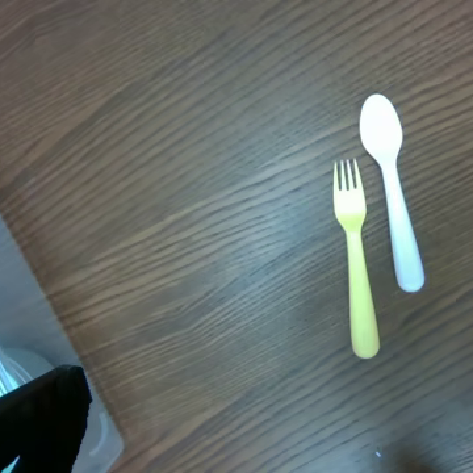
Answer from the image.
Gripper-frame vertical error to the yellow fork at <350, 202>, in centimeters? down: 5.1 centimeters
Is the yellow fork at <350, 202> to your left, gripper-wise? nope
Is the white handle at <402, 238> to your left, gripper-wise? nope
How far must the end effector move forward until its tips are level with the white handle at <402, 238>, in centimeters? 24.0 centimeters
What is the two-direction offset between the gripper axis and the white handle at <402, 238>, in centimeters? right: 9.4 centimeters, down: 7.4 centimeters
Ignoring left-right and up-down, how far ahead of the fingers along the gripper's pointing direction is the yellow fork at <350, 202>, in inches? 10.2 inches
